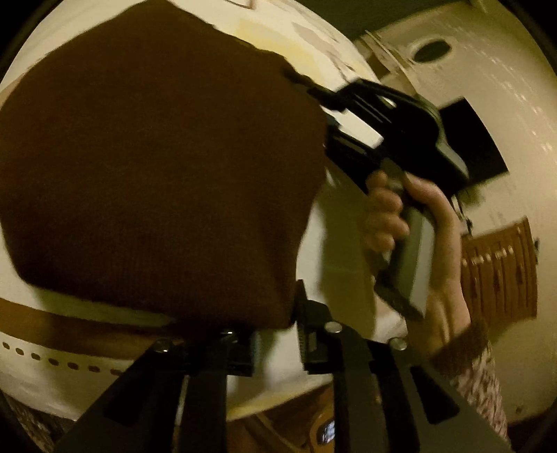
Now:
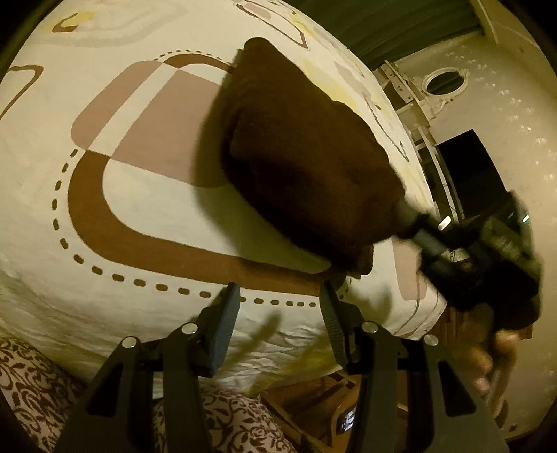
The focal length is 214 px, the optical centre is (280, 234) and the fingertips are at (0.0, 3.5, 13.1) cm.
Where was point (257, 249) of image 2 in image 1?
[63, 304]
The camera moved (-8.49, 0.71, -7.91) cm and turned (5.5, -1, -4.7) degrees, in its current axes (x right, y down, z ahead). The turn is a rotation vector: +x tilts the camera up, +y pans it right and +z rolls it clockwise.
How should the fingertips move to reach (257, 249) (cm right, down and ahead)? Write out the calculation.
Same point in image 1: (63, 304)
Lens distortion: too large to triangulate
Depth ~ 13.8 cm
Right of the camera = (x - centre x) * depth / focal length = (257 - 280) * 13.8 / 214 = -1.5 cm
Down from the camera = (y - centre y) * depth / focal length = (249 - 234) * 13.8 / 214 = 1.0 cm
Offset = (right, down, depth) - fingertips = (-1.5, 1.0, 13.8) - (0.0, 3.5, 13.1) = (-1.5, -2.5, 0.7) cm
Between the fingers? no
